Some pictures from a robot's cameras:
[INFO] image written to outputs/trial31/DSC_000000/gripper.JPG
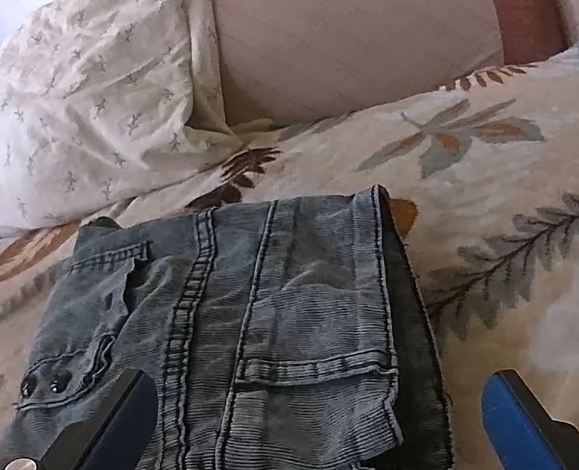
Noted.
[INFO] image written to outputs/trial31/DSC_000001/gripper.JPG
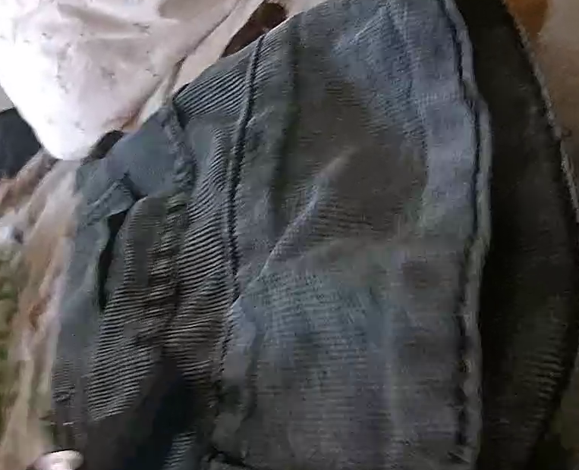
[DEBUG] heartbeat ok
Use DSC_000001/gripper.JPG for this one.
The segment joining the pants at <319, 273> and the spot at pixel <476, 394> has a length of 0.04 m.
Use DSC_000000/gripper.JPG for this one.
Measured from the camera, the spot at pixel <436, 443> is 0.15 m away.
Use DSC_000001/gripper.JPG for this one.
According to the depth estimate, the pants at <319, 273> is 0.09 m from the camera.
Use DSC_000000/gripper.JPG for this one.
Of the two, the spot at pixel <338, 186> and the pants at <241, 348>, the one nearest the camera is the pants at <241, 348>.
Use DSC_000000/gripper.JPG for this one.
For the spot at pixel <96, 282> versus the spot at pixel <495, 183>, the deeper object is the spot at pixel <495, 183>.
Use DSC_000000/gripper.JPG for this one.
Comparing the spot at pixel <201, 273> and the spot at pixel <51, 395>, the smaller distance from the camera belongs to the spot at pixel <51, 395>.
